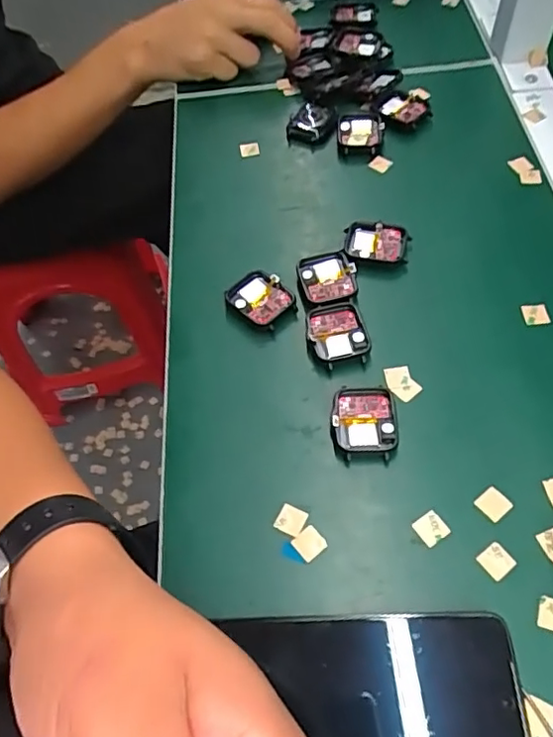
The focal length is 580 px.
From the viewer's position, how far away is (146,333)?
1.062m

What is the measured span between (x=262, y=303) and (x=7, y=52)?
24.11 inches

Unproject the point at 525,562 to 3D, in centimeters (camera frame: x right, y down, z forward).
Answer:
(13.3, 10.3, 30.7)

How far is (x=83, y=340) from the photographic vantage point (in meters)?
1.295

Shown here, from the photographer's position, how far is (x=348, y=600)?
303 millimetres

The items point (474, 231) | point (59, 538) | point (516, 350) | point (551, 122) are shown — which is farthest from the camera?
point (551, 122)

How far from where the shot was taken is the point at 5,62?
0.751m

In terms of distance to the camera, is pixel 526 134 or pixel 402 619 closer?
pixel 402 619

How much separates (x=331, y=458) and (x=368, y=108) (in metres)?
0.326

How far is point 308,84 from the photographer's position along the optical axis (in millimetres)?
530

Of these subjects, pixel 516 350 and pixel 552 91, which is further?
pixel 552 91

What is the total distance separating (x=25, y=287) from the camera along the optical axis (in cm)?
92.0

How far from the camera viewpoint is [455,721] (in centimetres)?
26.3

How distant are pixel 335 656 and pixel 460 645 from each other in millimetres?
60

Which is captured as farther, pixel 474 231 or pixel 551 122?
pixel 551 122

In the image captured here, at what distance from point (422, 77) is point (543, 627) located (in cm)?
47.0

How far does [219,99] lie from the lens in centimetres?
54.4

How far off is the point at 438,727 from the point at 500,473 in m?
0.137

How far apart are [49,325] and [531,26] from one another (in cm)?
109.8

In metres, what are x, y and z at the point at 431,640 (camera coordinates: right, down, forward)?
(0.075, 0.132, 0.280)

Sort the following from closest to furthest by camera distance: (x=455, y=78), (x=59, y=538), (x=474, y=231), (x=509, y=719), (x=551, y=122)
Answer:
(x=59, y=538)
(x=509, y=719)
(x=474, y=231)
(x=551, y=122)
(x=455, y=78)

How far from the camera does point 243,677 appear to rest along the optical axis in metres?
0.178

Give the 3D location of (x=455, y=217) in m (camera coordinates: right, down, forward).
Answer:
(0.139, -0.117, 0.449)
